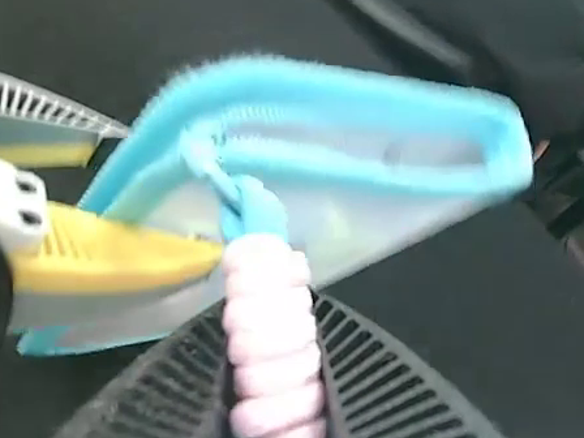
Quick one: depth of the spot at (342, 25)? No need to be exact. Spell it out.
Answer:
five hundred twenty-six millimetres
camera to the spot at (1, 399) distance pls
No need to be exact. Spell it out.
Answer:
two hundred ninety-six millimetres
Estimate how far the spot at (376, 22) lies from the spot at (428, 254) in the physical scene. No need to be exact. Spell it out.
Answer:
two hundred thirty-nine millimetres
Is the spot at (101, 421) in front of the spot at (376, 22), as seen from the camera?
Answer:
yes
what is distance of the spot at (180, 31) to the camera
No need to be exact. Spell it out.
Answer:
four hundred sixty-one millimetres
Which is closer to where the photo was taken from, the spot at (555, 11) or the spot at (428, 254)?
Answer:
the spot at (428, 254)
